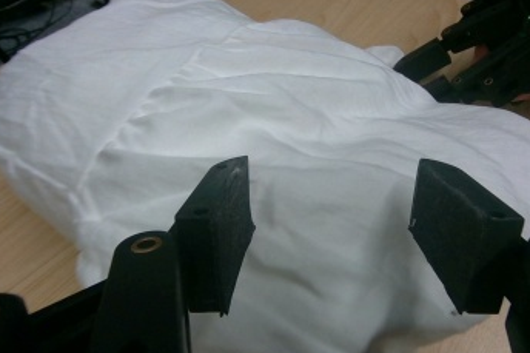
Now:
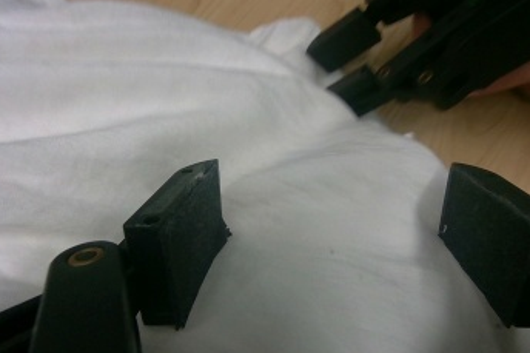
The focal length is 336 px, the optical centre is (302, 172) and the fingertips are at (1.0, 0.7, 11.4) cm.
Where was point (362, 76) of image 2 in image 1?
[441, 82]
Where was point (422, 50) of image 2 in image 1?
[486, 64]
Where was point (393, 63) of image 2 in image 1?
[463, 74]
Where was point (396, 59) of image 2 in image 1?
[465, 72]
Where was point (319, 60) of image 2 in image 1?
[407, 73]
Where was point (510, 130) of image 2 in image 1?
out of view
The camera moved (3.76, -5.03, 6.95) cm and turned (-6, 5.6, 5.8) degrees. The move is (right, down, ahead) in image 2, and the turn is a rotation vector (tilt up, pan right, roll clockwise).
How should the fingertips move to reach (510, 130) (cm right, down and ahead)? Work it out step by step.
In image 1: out of view, so can't triangulate
Depth: about 19.9 cm
Right of the camera: about 12.5 cm
Down from the camera: about -2.6 cm
From the fingertips = (right, down, depth) - fingertips = (12.5, -2.6, 19.9) - (1.0, 0.7, 11.4) = (11.5, -3.3, 8.5) cm
Would closing now pinch that exact spot? no
